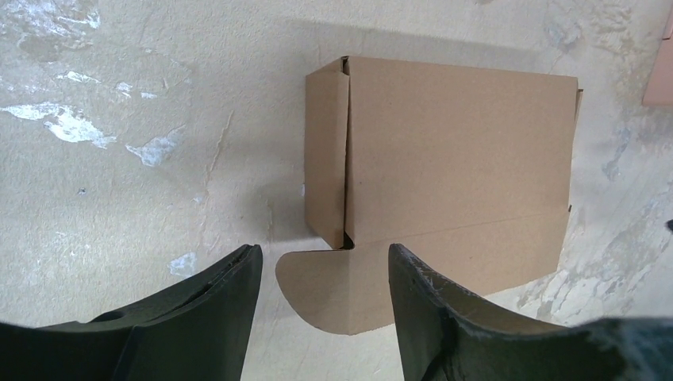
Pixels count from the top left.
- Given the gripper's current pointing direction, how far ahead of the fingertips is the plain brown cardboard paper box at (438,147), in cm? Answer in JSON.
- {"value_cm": 6.1}
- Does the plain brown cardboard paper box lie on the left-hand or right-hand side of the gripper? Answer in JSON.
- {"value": "right"}
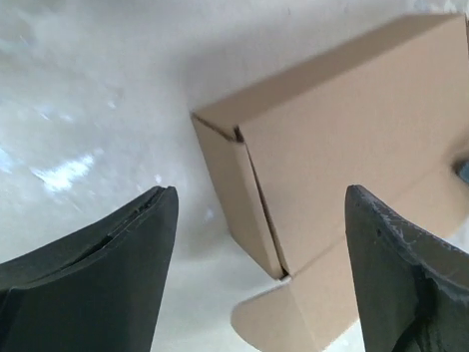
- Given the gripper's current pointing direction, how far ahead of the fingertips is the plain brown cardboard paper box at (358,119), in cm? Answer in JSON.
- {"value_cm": 8.2}
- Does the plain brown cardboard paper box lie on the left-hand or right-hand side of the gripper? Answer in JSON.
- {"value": "right"}
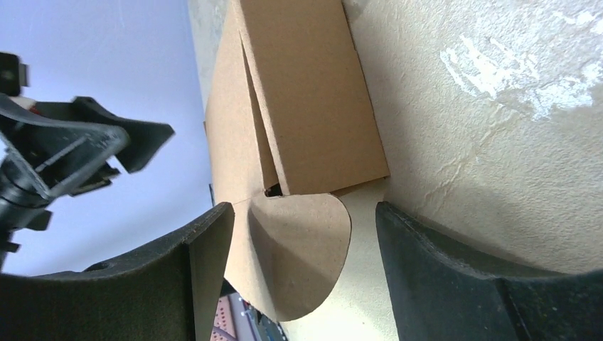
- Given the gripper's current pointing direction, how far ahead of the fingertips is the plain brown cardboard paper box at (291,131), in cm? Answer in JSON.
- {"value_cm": 0.7}
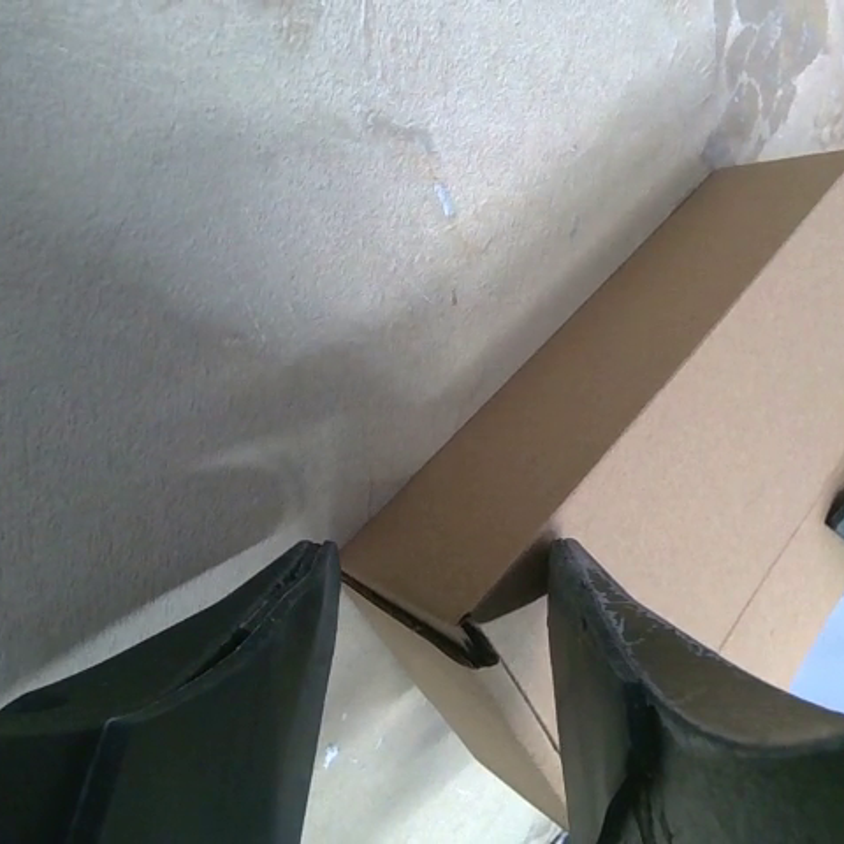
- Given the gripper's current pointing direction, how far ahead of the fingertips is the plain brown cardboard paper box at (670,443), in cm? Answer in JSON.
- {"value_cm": 3.8}
